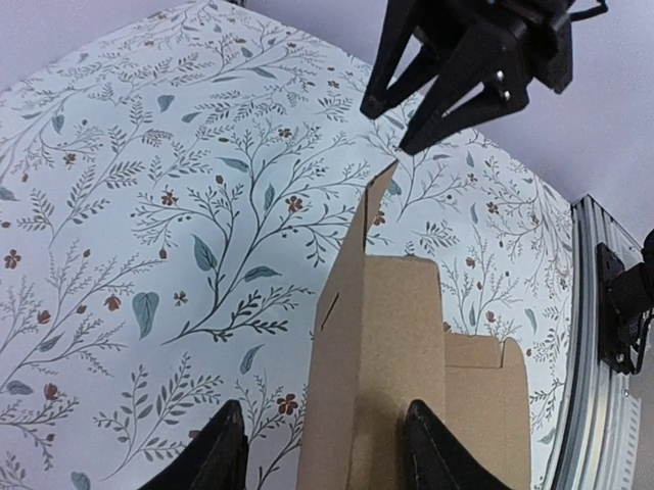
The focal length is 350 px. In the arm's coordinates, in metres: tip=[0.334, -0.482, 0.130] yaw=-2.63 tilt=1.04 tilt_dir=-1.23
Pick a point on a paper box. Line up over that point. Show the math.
Paper box: at (378, 348)
Spot straight below the gripper: (268, 430)
Error right in the image ≈ 0.016 m
Error up in the image ≈ 0.022 m
Image right, in the arm's axes = (cos(yaw), sin(yaw)) = (cos(-2.63), sin(-2.63)) = (-0.872, -0.490)
Image up, in the arm's axes = (-sin(yaw), cos(yaw)) = (0.490, -0.872)
Move = error right × image right + error up × image up = 0.016 × (-0.872, -0.490) + 0.022 × (0.490, -0.872) = (-0.003, -0.027) m
Goal = tip + move = (0.334, -0.482) + (-0.003, -0.027) = (0.331, -0.509) m
Distance to move = √((-0.003)² + (-0.027)²) = 0.027 m
Lined up before moving (within 0.02 m)? 0.027 ≥ 0.02, so no
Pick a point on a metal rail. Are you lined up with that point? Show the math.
Metal rail: at (586, 337)
Spot straight below the gripper: (268, 430)
Error right in the image ≈ 0.364 m
Error up in the image ≈ 0.075 m
Image right, in the arm's axes = (cos(yaw), sin(yaw)) = (cos(-2.63), sin(-2.63)) = (-0.872, -0.490)
Image up, in the arm's axes = (-sin(yaw), cos(yaw)) = (0.490, -0.872)
Move = error right × image right + error up × image up = 0.364 × (-0.872, -0.490) + 0.075 × (0.490, -0.872) = (-0.281, -0.244) m
Goal = tip + move = (0.334, -0.482) + (-0.281, -0.244) = (0.053, -0.726) m
Distance to move = √((-0.281)² + (-0.244)²) = 0.372 m
Lined up (within 0.02 m)? 0.372 ≥ 0.02, so no
